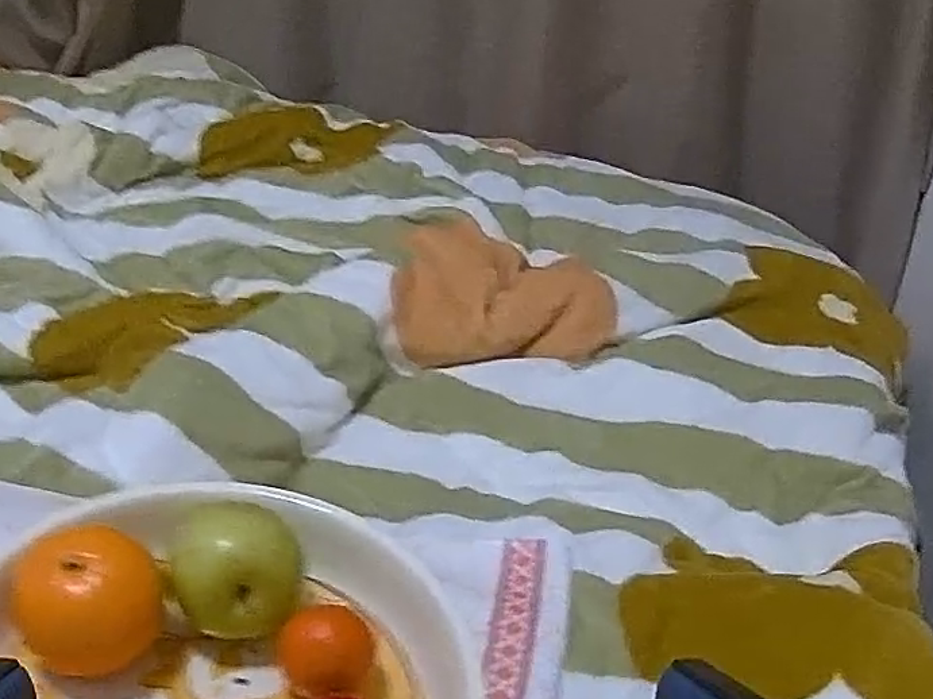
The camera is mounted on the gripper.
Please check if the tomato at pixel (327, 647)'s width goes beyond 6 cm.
No.
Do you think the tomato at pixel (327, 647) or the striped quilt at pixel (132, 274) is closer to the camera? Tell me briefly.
Pretty sure it's the tomato.
